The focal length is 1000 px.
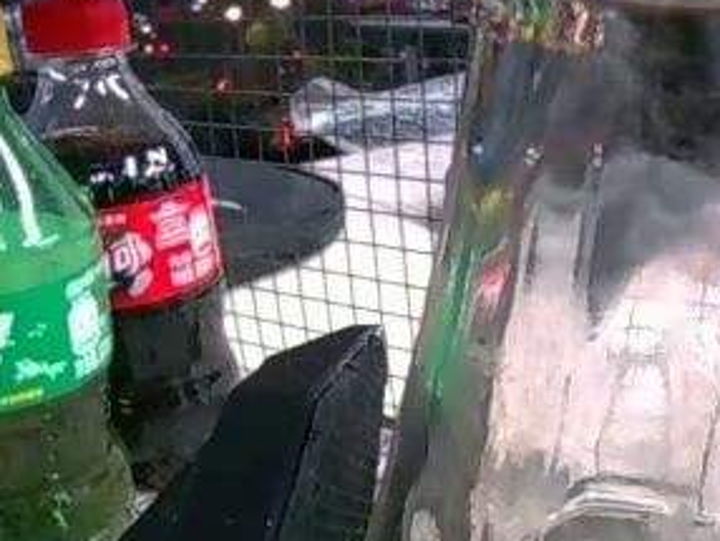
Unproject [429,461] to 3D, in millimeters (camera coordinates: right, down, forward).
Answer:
(5, 14, 72)

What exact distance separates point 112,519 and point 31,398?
0.056 meters

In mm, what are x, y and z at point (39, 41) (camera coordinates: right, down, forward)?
(-90, -66, 303)

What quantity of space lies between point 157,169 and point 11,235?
6.4 cm

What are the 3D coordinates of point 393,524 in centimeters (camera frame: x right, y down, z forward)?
(0.3, 1.9, 7.3)

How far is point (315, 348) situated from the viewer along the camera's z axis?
89mm

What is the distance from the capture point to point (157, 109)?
0.322m

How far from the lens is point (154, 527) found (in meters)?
0.071

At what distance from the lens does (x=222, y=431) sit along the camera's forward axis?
79mm

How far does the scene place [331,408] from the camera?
0.082 meters

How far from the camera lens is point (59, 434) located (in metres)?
0.275

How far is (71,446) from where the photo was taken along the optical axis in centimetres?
28.0

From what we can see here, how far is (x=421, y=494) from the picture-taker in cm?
7.2

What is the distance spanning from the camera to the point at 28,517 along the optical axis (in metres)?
0.279
